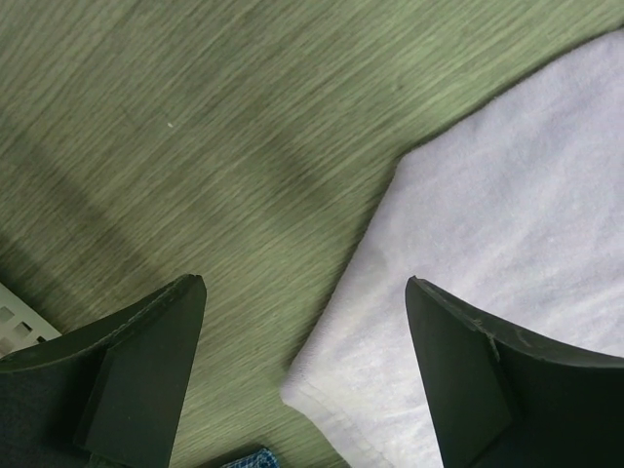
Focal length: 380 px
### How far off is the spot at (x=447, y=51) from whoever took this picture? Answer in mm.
About 141 millimetres.

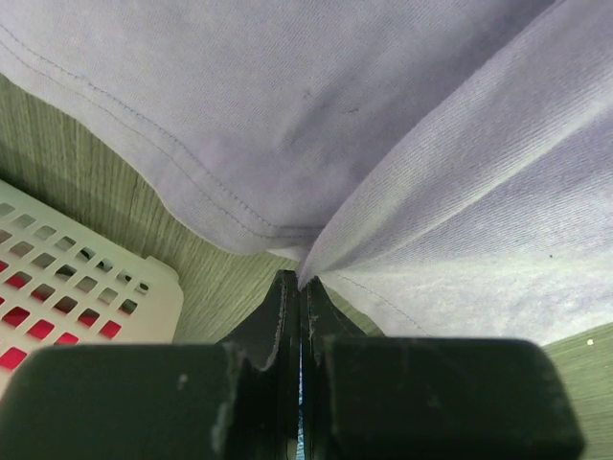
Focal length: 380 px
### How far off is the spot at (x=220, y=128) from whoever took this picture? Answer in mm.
About 132 millimetres.

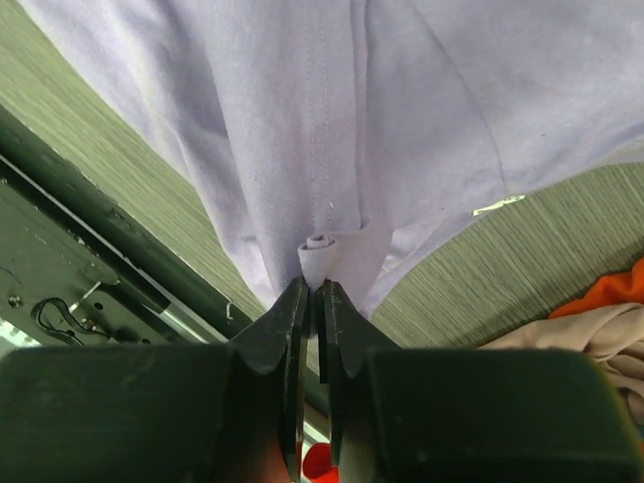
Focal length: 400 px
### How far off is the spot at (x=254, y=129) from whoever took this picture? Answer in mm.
About 155 millimetres.

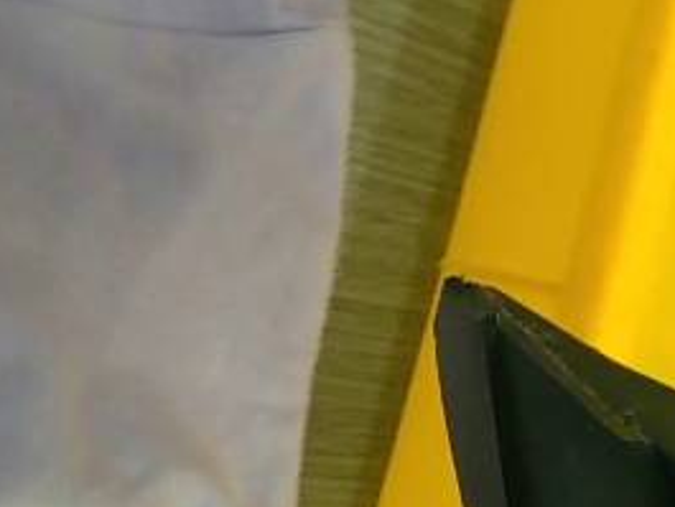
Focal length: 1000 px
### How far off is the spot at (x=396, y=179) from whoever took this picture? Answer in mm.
About 244 millimetres.

